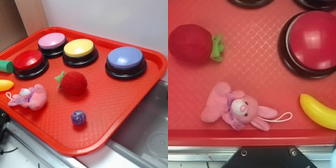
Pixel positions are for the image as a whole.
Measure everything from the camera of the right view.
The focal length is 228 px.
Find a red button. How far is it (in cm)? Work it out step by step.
Pixel: (317, 40)
Edges: (317, 11), (317, 70)
Size in pixels = 70 − 11 = 59 px
Physical size ≈ 6.9 cm
Distance from the camera = focal length × physical size / size in pixels = 228 × 6.9 / 59 = 26.7 cm
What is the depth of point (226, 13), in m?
0.292
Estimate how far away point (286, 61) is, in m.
0.277
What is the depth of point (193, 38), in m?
0.256
